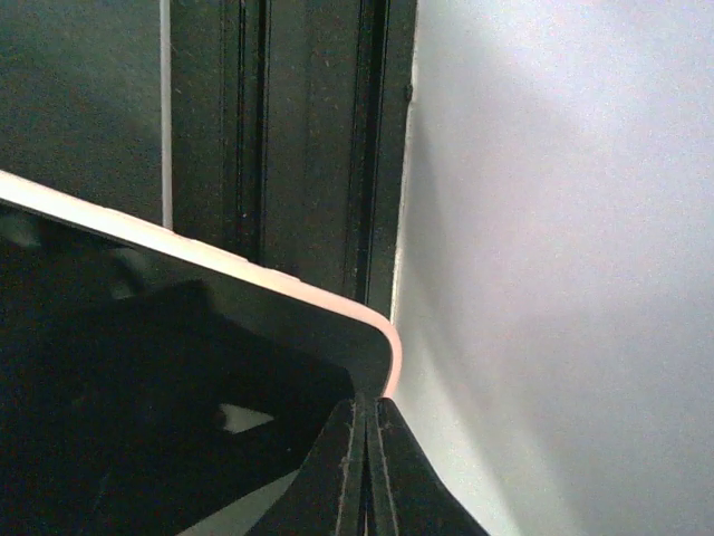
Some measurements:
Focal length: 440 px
(1) Taking depth into account, what's the distance between the point at (488, 103) and the point at (186, 94)?
Solution: 2.7 inches
(2) So which is further, the point at (85, 133) or the point at (266, 152)?
Solution: the point at (266, 152)
(3) The point at (117, 173) vs the point at (488, 103), which is nearer the lens?
Solution: the point at (117, 173)
